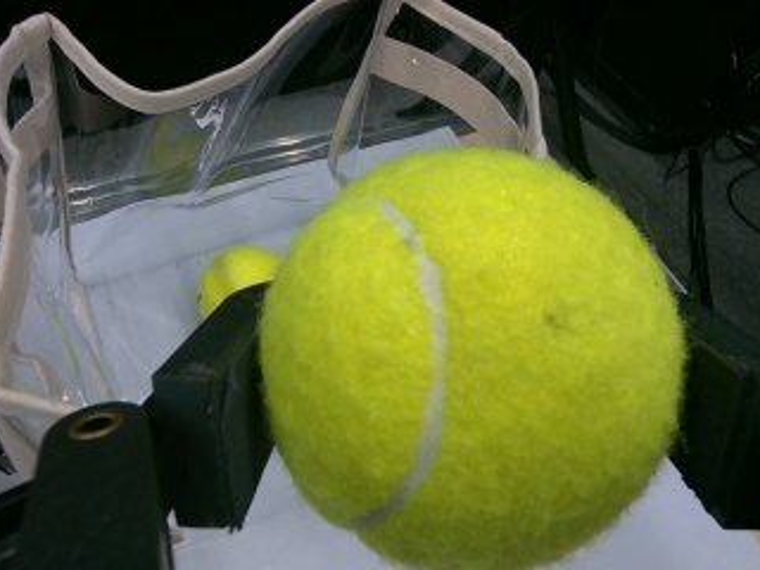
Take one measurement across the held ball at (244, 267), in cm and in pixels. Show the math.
Physical size ≈ 5.3 cm
Endpoints: (198, 294), (270, 252)
Size in the image = √((270 − 198)² + (294 − 252)²) = 83 px
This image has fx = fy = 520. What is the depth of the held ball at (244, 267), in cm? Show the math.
Distance = focal length × physical size ÷ size in the image = 520 × 5.3 ÷ 83 = 33.2 cm
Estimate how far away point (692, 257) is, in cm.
134.8
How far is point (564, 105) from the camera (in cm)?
144.2
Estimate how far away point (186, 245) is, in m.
0.41
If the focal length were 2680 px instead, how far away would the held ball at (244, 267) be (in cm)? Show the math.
Distance = focal length × physical size ÷ size in the image = 2680 × 5.3 ÷ 83 = 171.1 cm
